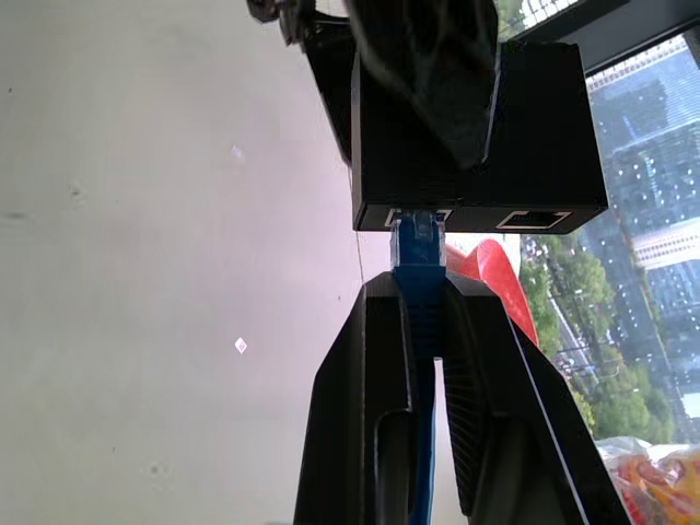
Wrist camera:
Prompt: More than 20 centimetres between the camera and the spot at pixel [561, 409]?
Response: no

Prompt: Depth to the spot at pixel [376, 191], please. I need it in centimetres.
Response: 9.3 centimetres.

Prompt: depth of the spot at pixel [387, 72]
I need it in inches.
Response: 3.3 inches from the camera.

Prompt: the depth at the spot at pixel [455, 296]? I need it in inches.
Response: 3.2 inches.

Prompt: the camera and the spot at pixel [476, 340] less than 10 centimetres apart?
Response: yes

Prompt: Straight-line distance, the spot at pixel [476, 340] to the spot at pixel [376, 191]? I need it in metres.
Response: Approximately 0.040 metres.

